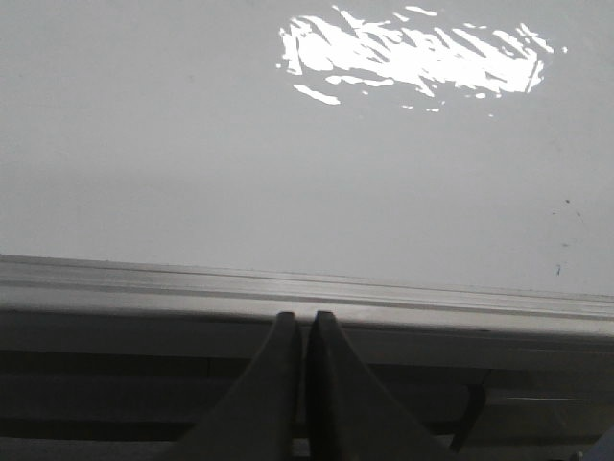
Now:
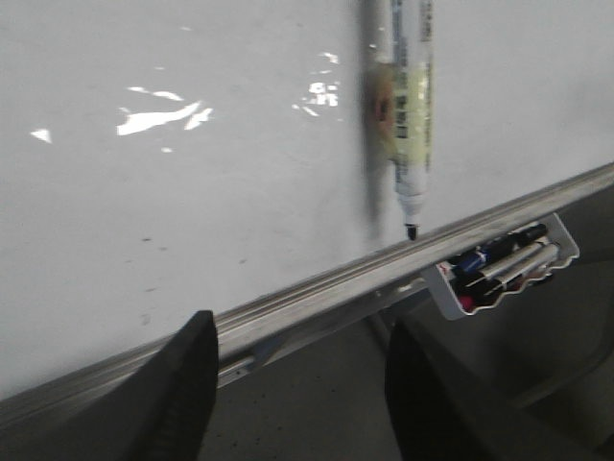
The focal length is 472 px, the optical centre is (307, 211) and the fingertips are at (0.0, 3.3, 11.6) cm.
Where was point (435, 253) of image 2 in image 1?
out of view
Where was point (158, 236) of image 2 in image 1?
[577, 202]
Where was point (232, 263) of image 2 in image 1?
out of view
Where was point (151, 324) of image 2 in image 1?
[562, 276]
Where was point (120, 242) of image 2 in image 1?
[551, 195]
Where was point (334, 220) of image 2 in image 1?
out of view
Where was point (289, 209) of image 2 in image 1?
out of view
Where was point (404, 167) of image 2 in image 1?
out of view
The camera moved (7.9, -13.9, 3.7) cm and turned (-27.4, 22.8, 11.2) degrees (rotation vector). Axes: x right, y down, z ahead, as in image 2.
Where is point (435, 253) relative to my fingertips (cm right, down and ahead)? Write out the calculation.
In image 1: out of view, so can't triangulate
Estimated depth: about 26.9 cm
Right of the camera = (x - centre x) * depth / focal length = (435 - 307) * 26.9 / 472 = 7.3 cm
Down from the camera = (y - centre y) * depth / focal length = (253 - 211) * 26.9 / 472 = 2.4 cm
Offset = (right, down, depth) - fingertips = (7.3, 2.4, 26.9) - (0.0, 3.3, 11.6) = (7.3, -0.9, 15.3) cm
Between the fingers? no
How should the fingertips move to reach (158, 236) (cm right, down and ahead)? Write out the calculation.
In image 1: (577, 202)
Lens distortion: small
Without the rotation = (577, 202) rotated by (27.4, -22.8, -11.2) degrees = (355, -66)
Disparity in y = -66 - 236 = -302 px
Pixels from centre = -66 - 211 = -277 px
Depth = (focal length * move down - pixels from centre * move ahead) / disparity = (472 * (-13.9) - (-277) * 3.7) / (-302) = (-6560.8 - (-1024.9)) / (-302) = -5535.9 / (-302) = 18.3 cm
Right of the camera = (x - centre x) * depth / focal length = (158 - 307) * 18.3 / 472 = -5.8 cm
Down from the camera = (y - centre y) * depth / focal length = (236 - 211) * 18.3 / 472 = 1.0 cm
Offset = (right, down, depth) - fingertips = (-5.8, 1.0, 18.3) - (0.0, 3.3, 11.6) = (-5.8, -2.3, 6.7) cm
Between the fingers? no
